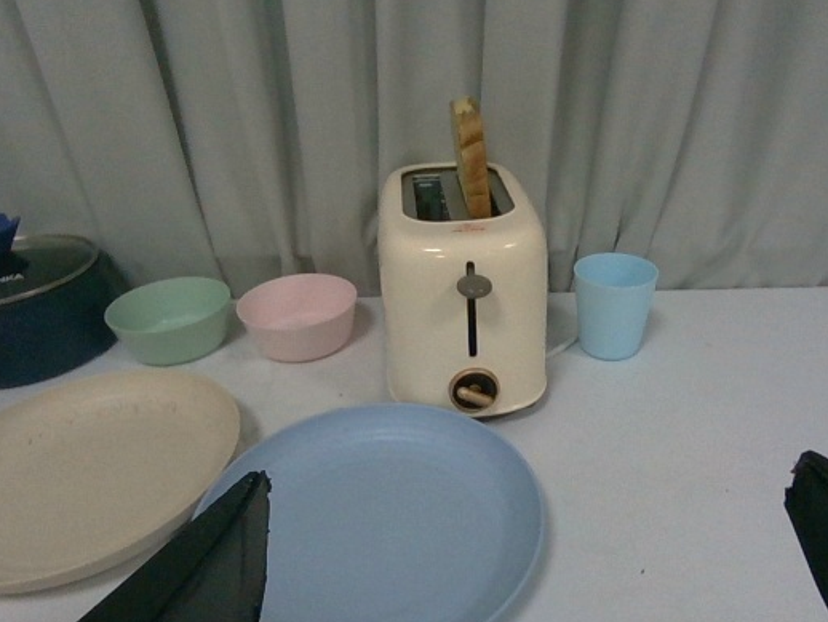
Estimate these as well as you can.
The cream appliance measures 12.2 centimetres across.
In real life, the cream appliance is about 18.4 centimetres long.
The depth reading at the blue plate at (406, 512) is 43.4 centimetres.
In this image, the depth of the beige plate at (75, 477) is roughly 47.2 centimetres.
